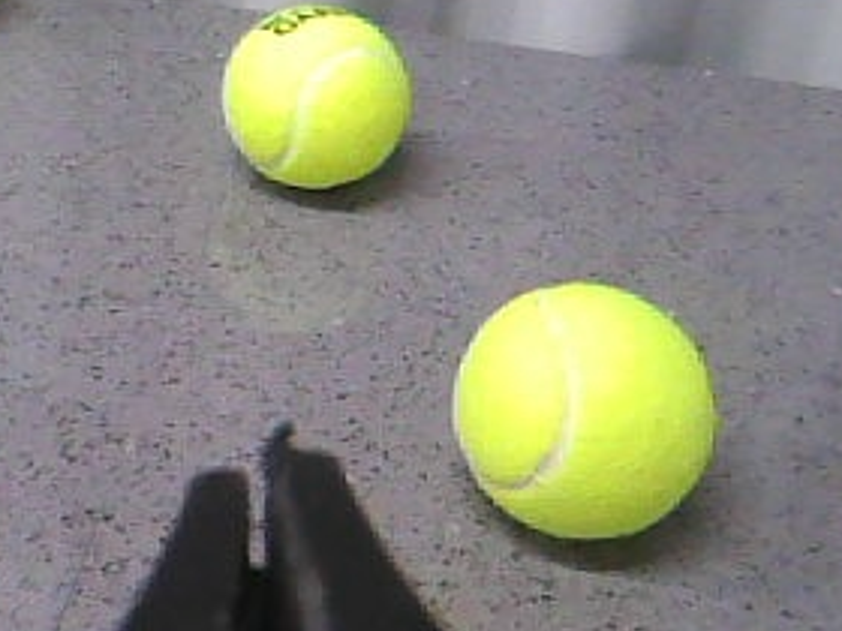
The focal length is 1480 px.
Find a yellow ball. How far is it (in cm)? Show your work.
Position in the image: (581, 410)
Opposite edges: (455, 411), (714, 411)
Apparent span = 714 - 455 = 259 px
Physical span ≈ 6.6 cm
Depth = focal length * physical span / apparent span = 1480 * 6.6 / 259 = 37.7 cm
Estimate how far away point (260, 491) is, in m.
0.38
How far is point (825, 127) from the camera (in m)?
0.62
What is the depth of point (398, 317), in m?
0.48
